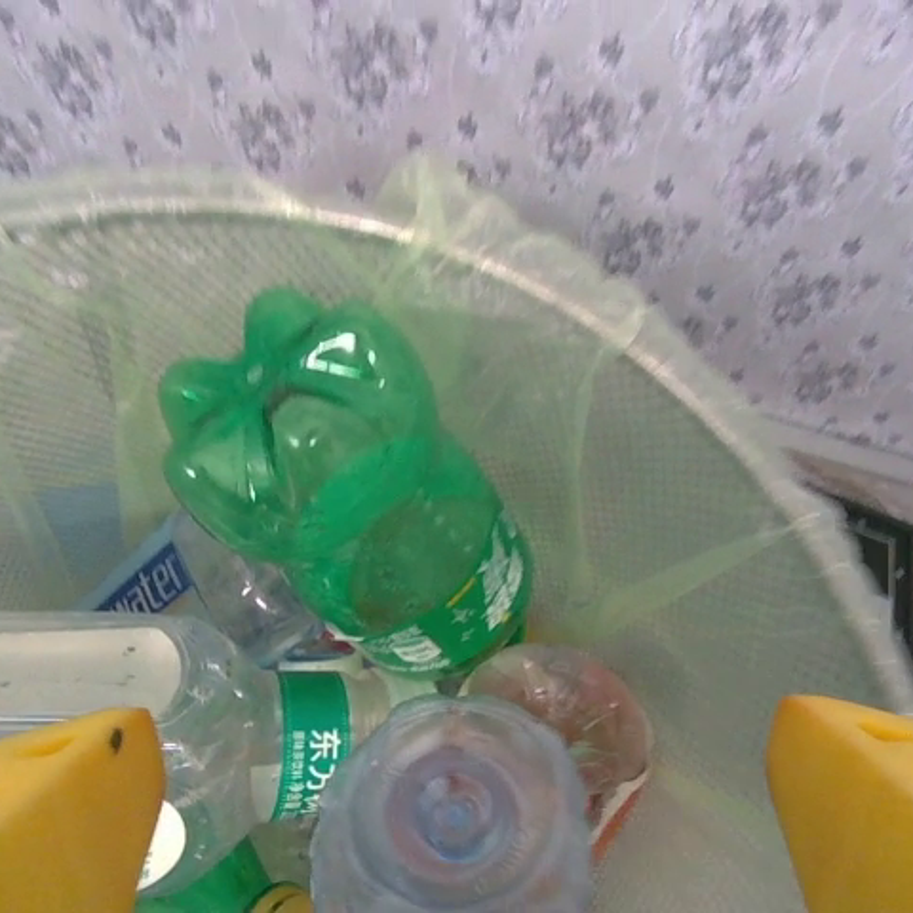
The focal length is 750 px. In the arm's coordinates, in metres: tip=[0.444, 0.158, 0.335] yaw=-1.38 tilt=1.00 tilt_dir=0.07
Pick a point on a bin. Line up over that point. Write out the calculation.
Bin: at (21, 312)
Going straight down, the gripper lands at: (423, 781)
Offset right in the image ≈ -0.090 m
Offset up in the image ≈ 0.096 m
Image right, in the arm's axes = (cos(yaw), sin(yaw)) = (cos(-1.38), sin(-1.38)) = (0.190, -0.982)
Image up, in the arm's axes = (-sin(yaw), cos(yaw)) = (0.982, 0.190)
Move = offset right × image right + offset up × image up = -0.090 × (0.190, -0.982) + 0.096 × (0.982, 0.190) = (0.077, 0.107) m
Target = tip + move = (0.444, 0.158) + (0.077, 0.107) = (0.521, 0.265) m
Distance to move = √(0.077² + 0.107²) = 0.132 m
Lined up already (within 0.02 m)? 0.132 ≥ 0.02, so no
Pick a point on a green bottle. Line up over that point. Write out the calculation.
Green bottle: at (312, 457)
Going straight down, the gripper lands at: (423, 781)
Offset right in the image ≈ -0.024 m
Offset up in the image ≈ 0.063 m
Image right, in the arm's axes = (cos(yaw), sin(yaw)) = (cos(-1.38), sin(-1.38)) = (0.190, -0.982)
Image up, in the arm's axes = (-sin(yaw), cos(yaw)) = (0.982, 0.190)
Move = offset right × image right + offset up × image up = -0.024 × (0.190, -0.982) + 0.063 × (0.982, 0.190) = (0.057, 0.036) m
Target = tip + move = (0.444, 0.158) + (0.057, 0.036) = (0.501, 0.194) m
Distance to move = √(0.057² + 0.036²) = 0.067 m
Lined up already (within 0.02 m)? 0.067 ≥ 0.02, so no
